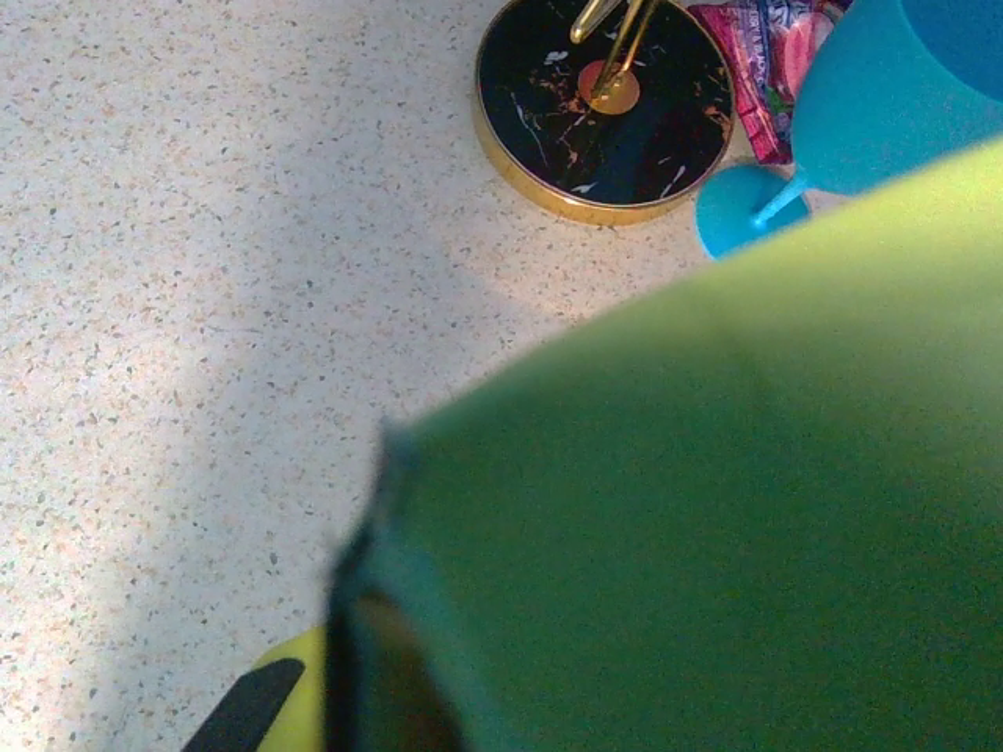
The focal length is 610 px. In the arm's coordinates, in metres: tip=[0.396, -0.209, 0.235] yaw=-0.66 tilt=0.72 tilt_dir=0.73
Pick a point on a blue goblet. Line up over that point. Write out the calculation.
Blue goblet: at (878, 110)
Where the gripper would land: (441, 546)
Offset right in the image ≈ 0.148 m
Offset up in the image ≈ 0.159 m
Image right, in the arm's axes = (cos(yaw), sin(yaw)) = (cos(-0.66), sin(-0.66)) = (0.790, -0.613)
Image up, in the arm's axes = (-sin(yaw), cos(yaw)) = (0.613, 0.790)
Move = offset right · image right + offset up · image up = 0.148 · (0.790, -0.613) + 0.159 · (0.613, 0.790) = (0.214, 0.035) m
Target = tip + move = (0.396, -0.209) + (0.214, 0.035) = (0.610, -0.174) m
Length of the move = √(0.214² + 0.035²) = 0.217 m
Already lined up (within 0.02 m)? 0.217 ≥ 0.02, so no
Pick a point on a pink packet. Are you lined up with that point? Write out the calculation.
Pink packet: at (760, 63)
Where the gripper would land: (441, 546)
Offset right in the image ≈ 0.179 m
Offset up in the image ≈ 0.277 m
Image right, in the arm's axes = (cos(yaw), sin(yaw)) = (cos(-0.66), sin(-0.66)) = (0.790, -0.613)
Image up, in the arm's axes = (-sin(yaw), cos(yaw)) = (0.613, 0.790)
Move = offset right · image right + offset up · image up = 0.179 · (0.790, -0.613) + 0.277 · (0.613, 0.790) = (0.311, 0.109) m
Target = tip + move = (0.396, -0.209) + (0.311, 0.109) = (0.707, -0.100) m
Length of the move = √(0.311² + 0.109²) = 0.330 m
Lined up (within 0.02 m)? 0.330 ≥ 0.02, so no
